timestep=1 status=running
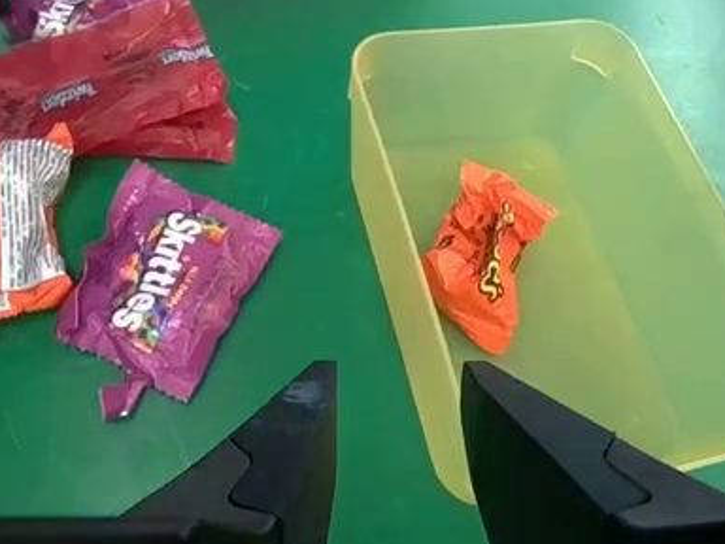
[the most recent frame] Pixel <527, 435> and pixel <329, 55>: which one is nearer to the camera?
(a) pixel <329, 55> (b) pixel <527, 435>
b
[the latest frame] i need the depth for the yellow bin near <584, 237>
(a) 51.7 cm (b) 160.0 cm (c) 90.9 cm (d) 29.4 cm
d
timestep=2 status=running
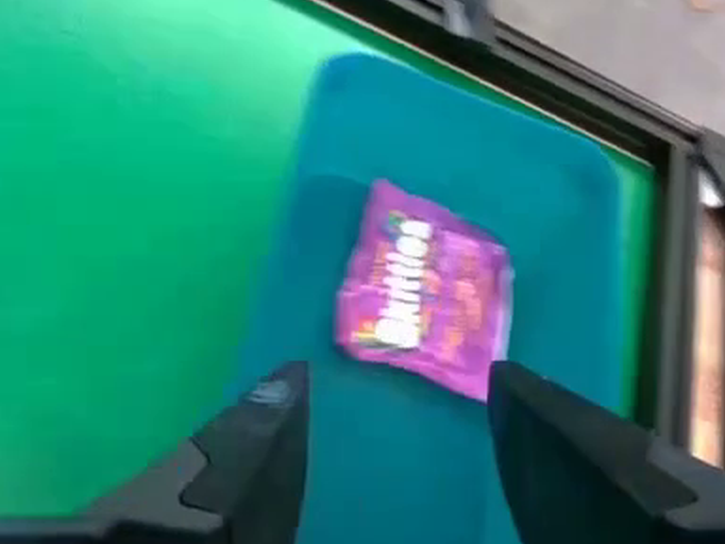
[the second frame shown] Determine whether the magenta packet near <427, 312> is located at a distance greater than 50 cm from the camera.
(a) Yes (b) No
b
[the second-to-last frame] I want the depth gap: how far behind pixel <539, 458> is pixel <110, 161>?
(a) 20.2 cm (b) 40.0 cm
a
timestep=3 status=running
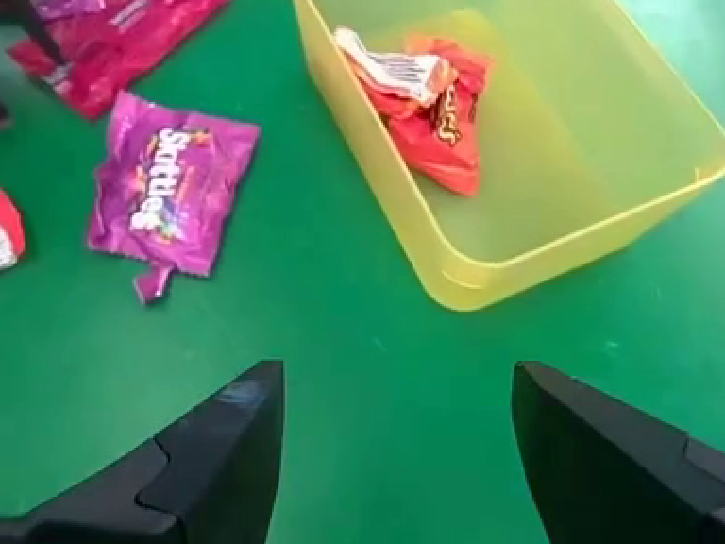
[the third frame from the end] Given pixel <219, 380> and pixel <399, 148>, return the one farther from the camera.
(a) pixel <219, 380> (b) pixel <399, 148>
b
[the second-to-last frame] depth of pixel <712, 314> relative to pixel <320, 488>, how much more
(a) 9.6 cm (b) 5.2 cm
a
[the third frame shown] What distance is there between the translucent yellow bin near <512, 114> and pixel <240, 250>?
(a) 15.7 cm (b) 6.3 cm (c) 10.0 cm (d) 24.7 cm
a
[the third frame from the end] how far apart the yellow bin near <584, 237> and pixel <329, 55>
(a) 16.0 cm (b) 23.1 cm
a
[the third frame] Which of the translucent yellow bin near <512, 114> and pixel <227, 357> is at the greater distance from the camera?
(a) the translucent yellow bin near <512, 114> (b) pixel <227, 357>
a
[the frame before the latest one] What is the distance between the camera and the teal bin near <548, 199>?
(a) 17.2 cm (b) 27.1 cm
b
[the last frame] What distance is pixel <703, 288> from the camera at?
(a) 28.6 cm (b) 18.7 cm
a
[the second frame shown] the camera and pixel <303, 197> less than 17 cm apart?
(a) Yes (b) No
b
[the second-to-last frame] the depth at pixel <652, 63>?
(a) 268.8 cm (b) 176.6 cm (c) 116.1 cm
b
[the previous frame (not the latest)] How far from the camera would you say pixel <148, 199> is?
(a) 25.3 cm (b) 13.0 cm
a
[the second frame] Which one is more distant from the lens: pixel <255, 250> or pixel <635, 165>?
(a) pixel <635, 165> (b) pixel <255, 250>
a
